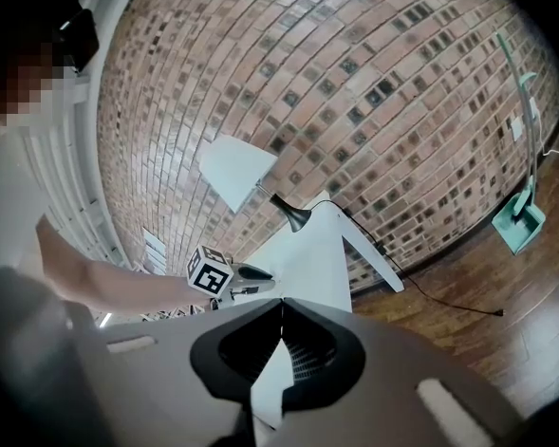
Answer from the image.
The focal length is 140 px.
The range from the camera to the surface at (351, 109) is 34.1 cm.
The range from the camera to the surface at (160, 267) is 147.9 cm.
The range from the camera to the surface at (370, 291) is 77.0 cm.
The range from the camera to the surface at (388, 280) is 61.0 cm.
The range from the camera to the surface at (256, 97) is 37.9 cm.
